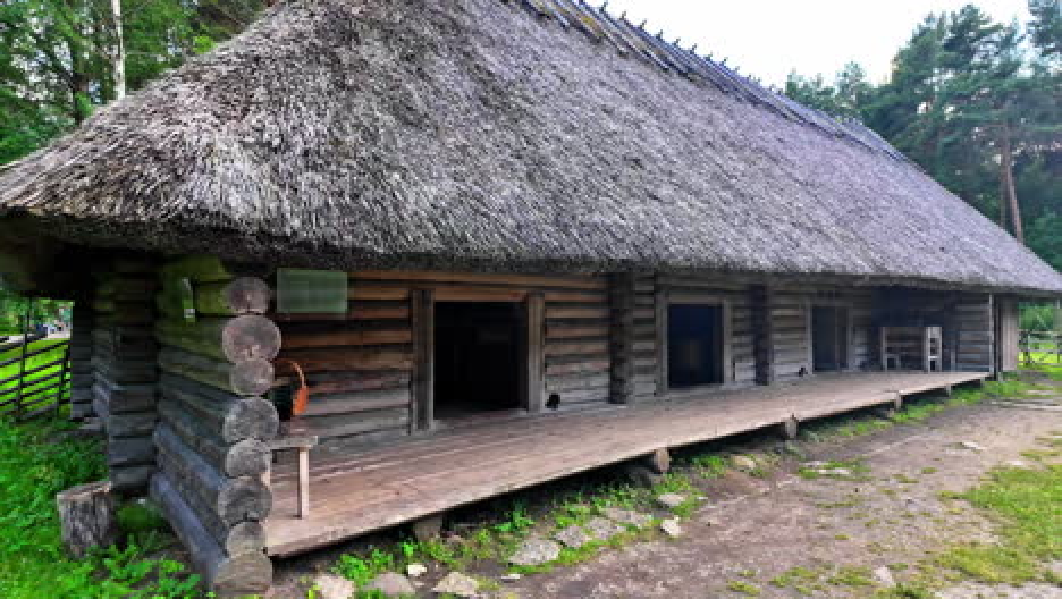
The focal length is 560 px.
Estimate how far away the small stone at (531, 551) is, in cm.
391.3
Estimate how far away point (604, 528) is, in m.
4.36
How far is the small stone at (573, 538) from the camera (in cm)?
416.4
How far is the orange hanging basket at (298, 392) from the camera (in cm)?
386.7
